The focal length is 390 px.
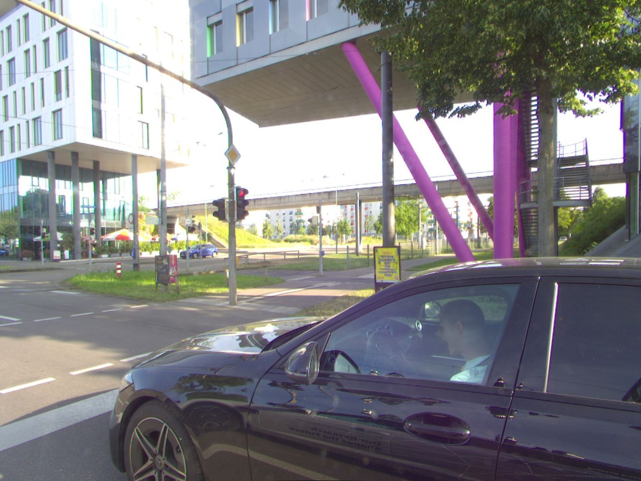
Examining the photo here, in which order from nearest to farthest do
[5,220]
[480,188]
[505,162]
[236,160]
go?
[236,160], [505,162], [480,188], [5,220]

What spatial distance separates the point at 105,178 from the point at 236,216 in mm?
48470

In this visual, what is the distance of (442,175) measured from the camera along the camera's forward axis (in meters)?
40.3

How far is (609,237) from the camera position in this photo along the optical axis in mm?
27149

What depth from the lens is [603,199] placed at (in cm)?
5350

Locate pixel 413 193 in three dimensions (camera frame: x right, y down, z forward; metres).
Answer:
(9.79, -4.82, 41.66)

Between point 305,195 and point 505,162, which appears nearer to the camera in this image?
point 505,162

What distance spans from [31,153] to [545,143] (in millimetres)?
48467

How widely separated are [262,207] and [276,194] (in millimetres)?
2600

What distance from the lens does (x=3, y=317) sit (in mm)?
8449

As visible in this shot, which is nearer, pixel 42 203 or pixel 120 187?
pixel 42 203

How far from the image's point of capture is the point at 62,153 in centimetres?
4092

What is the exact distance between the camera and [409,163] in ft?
65.3

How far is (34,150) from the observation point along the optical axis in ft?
133

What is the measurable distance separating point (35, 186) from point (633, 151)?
52.7m

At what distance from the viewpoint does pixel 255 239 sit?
245 ft

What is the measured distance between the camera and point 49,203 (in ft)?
147

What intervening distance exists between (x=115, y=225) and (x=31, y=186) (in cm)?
1023

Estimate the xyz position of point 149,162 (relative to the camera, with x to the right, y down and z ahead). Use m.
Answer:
(-19.75, -8.71, 45.47)

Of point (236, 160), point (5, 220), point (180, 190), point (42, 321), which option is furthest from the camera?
point (180, 190)

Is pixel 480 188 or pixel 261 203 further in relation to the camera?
pixel 261 203

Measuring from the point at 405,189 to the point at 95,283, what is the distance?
33228 mm

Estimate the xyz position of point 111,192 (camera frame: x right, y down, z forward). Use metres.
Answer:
(-27.36, -6.03, 51.40)
